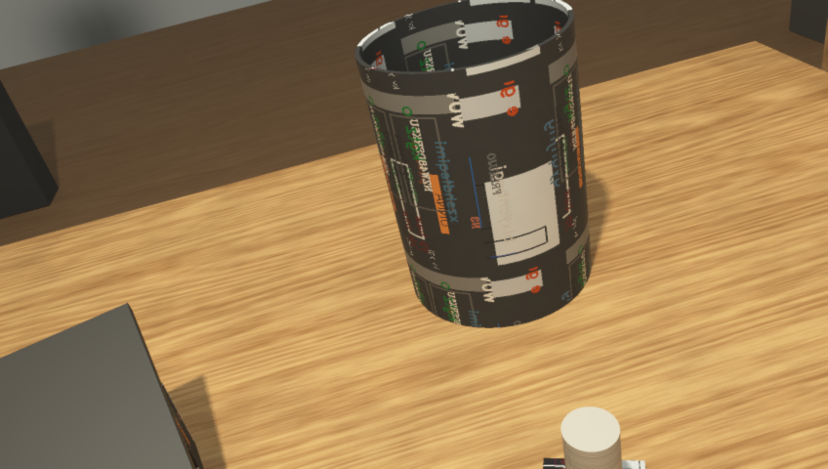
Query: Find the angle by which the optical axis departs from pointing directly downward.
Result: 58°
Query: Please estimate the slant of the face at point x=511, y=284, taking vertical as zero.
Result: 1°
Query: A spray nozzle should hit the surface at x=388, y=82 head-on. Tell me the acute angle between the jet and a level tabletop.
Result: 0°
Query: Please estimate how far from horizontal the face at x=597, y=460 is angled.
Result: 90°
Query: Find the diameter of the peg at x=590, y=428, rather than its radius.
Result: 1.0 inches
